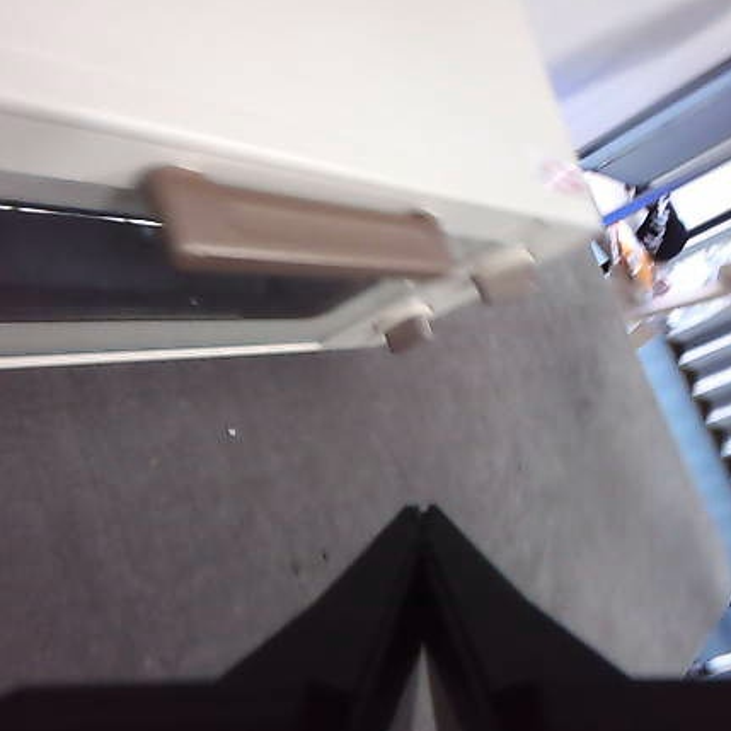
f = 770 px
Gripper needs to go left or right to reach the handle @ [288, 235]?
left
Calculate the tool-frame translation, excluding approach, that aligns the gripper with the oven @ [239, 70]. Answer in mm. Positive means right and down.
[-55, -75]
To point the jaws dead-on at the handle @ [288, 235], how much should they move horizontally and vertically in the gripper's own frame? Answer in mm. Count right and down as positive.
[-42, -28]
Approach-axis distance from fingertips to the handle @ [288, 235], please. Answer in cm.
13.6
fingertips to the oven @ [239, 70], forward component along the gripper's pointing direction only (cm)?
14.2
